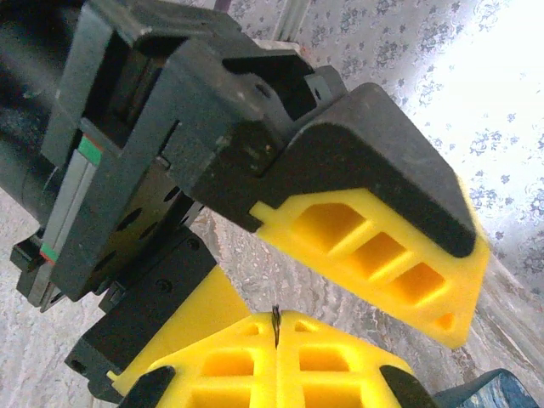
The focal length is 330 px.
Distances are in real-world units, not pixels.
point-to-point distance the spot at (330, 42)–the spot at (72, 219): 28.5 in
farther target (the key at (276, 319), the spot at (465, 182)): the spot at (465, 182)
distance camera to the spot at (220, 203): 2.2 in
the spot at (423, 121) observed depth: 22.2 in
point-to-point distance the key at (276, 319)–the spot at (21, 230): 11.1 in
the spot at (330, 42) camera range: 27.1 in
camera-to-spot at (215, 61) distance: 2.0 in
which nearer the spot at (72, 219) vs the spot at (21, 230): the spot at (72, 219)
